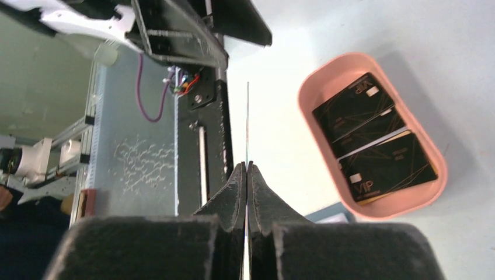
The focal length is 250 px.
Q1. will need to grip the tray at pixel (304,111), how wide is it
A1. 4.2 inches

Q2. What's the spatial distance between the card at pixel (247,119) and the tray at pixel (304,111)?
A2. 4.8 inches

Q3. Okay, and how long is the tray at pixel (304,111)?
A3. 7.5 inches

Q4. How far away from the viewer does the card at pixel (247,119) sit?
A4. 16.6 inches

